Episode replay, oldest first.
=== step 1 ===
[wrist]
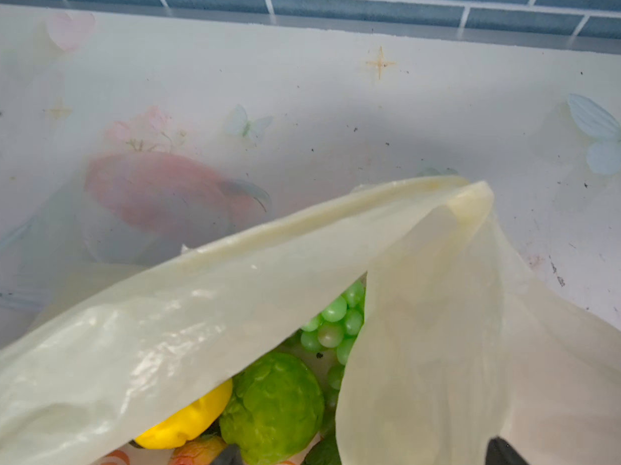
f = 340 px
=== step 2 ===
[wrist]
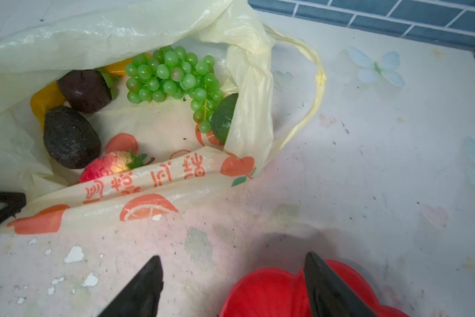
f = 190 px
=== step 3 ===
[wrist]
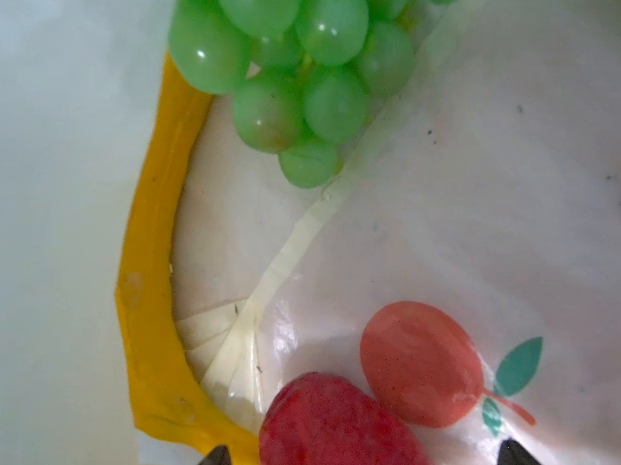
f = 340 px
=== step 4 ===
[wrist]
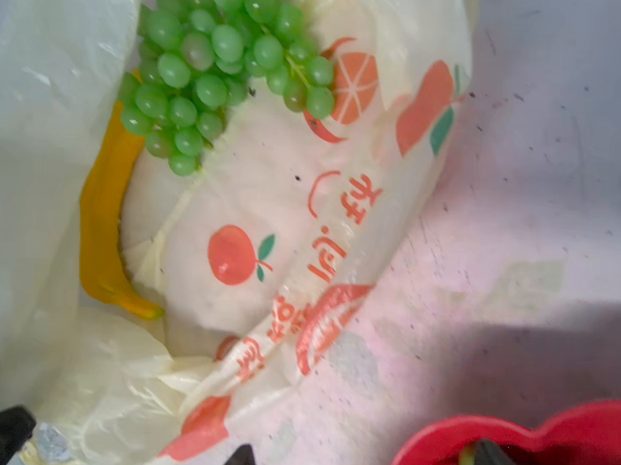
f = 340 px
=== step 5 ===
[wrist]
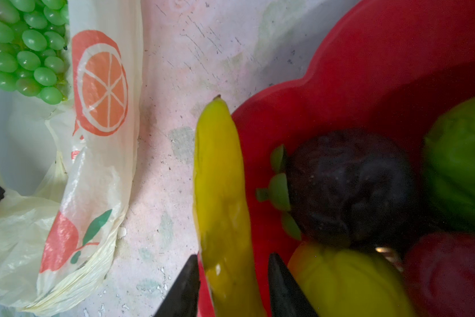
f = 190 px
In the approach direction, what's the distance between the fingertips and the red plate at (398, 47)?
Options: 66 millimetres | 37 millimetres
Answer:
37 millimetres
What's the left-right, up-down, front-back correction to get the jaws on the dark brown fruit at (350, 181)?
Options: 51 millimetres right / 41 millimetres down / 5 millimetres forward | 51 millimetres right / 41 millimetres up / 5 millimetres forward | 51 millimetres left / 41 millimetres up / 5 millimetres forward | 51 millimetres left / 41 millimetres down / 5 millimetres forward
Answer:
51 millimetres right / 41 millimetres up / 5 millimetres forward
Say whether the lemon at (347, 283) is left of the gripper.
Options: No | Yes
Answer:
No
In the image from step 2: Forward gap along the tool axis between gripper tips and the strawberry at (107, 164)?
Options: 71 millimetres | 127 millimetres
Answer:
127 millimetres
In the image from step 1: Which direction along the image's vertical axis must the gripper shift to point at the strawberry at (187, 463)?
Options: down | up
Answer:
down
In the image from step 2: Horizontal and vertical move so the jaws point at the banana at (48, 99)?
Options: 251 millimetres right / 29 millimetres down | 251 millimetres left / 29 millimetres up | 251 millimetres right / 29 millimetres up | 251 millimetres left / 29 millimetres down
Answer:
251 millimetres left / 29 millimetres up
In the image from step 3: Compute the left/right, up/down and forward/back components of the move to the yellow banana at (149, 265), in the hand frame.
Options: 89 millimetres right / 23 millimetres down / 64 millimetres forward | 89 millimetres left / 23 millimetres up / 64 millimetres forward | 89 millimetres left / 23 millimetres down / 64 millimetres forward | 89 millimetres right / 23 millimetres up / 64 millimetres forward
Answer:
89 millimetres left / 23 millimetres up / 64 millimetres forward
